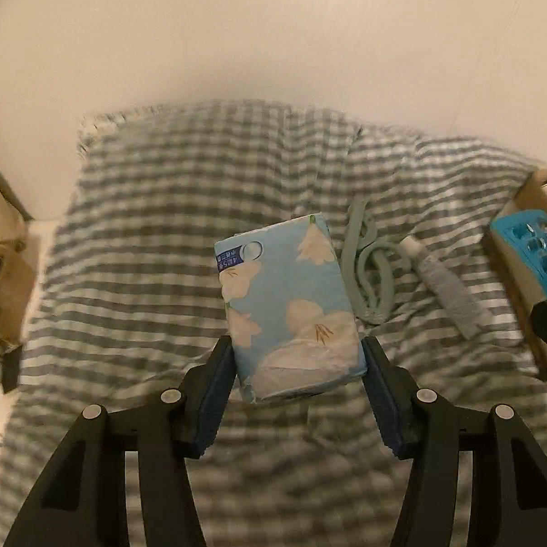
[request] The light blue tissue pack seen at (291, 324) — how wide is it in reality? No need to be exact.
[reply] The width of the light blue tissue pack seen at (291, 324) is 50 millimeters.
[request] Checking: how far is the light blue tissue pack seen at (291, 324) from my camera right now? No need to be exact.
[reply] The z-distance from the camera to the light blue tissue pack seen at (291, 324) is 107 millimeters.
